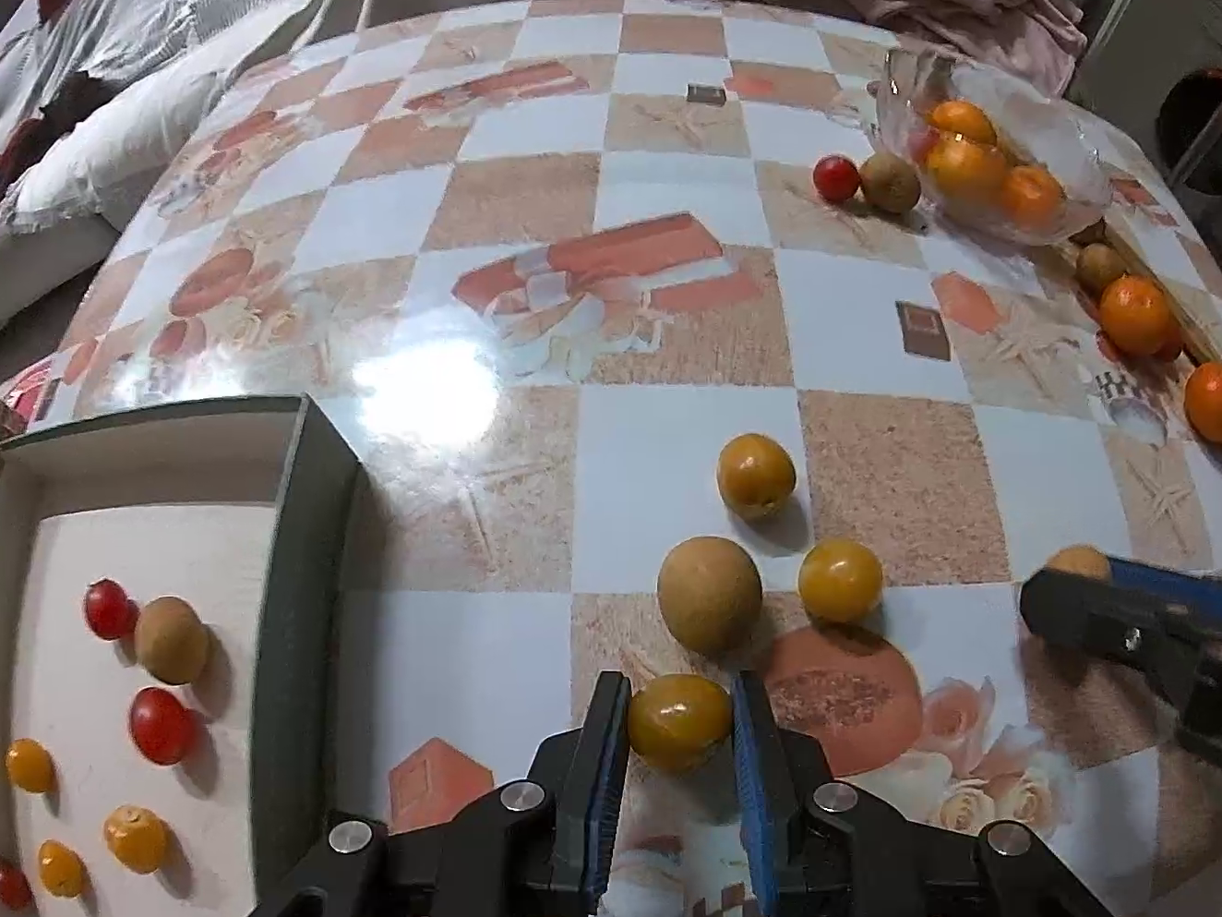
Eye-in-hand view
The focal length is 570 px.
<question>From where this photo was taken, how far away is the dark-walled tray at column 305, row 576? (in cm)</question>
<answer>roughly 12.2 cm</answer>
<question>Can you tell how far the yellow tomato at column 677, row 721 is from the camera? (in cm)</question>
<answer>roughly 10.7 cm</answer>
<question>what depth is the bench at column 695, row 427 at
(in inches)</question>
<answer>roughly 6.4 in</answer>
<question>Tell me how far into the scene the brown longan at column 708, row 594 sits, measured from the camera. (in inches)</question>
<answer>roughly 5.0 in</answer>
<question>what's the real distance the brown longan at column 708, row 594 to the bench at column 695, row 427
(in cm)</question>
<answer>roughly 5.8 cm</answer>
